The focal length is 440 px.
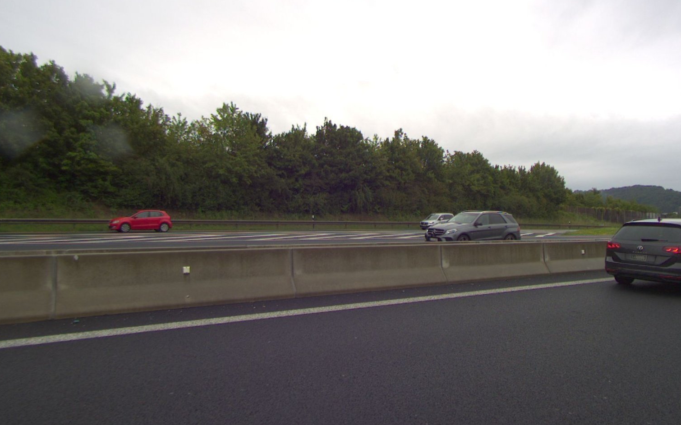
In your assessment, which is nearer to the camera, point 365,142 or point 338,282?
point 338,282

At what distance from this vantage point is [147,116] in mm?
41227

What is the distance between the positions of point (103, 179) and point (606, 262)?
35142 millimetres

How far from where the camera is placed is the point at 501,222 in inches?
813

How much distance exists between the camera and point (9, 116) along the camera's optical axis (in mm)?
31309

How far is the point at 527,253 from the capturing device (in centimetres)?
1114

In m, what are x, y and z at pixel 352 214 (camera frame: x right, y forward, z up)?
(1.38, 50.46, -0.19)

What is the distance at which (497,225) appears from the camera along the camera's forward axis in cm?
2046

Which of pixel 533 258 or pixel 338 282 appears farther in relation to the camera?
pixel 533 258

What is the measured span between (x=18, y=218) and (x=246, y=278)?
27.5 m

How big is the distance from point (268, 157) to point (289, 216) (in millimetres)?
7073

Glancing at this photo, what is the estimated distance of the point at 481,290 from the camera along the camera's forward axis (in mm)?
8465

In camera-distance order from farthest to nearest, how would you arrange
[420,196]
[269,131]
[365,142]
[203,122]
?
[420,196] > [365,142] > [269,131] > [203,122]

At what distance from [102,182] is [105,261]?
106 feet

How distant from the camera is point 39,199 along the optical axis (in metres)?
32.0

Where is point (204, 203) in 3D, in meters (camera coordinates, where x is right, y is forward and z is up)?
(-12.28, 39.71, 0.84)

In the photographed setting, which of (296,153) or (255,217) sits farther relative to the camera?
(296,153)

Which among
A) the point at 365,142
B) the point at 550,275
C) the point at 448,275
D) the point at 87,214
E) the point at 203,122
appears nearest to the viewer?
the point at 448,275

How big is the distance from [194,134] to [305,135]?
39.3 ft

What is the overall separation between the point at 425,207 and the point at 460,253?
5033 centimetres

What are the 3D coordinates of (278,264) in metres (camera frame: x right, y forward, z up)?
(-1.07, 7.56, -0.85)

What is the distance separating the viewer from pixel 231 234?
24.6m

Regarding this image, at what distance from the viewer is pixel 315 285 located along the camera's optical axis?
780 centimetres
